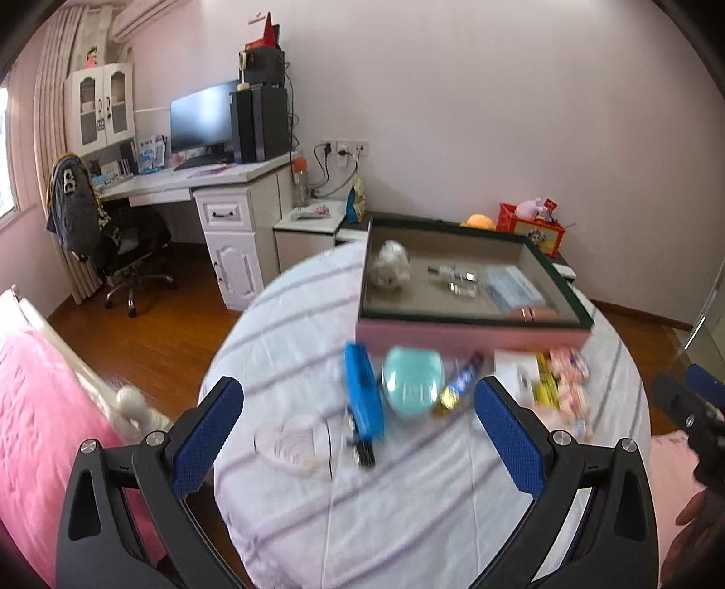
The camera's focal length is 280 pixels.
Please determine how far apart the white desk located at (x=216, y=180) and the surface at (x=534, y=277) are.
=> That's roughly 1132 mm.
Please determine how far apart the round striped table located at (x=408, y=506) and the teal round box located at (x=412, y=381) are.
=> That's roughly 103 mm.
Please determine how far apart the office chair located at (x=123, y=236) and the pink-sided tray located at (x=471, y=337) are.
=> That's roughly 1789 mm.
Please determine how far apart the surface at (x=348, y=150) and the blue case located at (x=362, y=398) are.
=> That's roughly 1386 mm.
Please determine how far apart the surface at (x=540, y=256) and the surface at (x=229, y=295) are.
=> That's roughly 1363 mm.
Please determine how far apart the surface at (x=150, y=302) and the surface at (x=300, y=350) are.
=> That's roughly 1704 mm.
